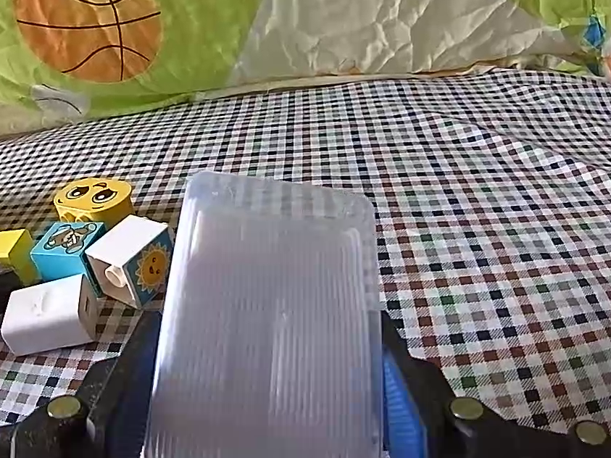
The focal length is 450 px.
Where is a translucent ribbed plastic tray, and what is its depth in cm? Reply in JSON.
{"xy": [266, 391], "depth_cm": 9.1}
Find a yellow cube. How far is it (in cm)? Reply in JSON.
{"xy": [9, 248], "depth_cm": 23.9}
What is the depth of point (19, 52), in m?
0.40
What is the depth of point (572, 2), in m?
0.39
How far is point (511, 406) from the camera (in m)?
0.15
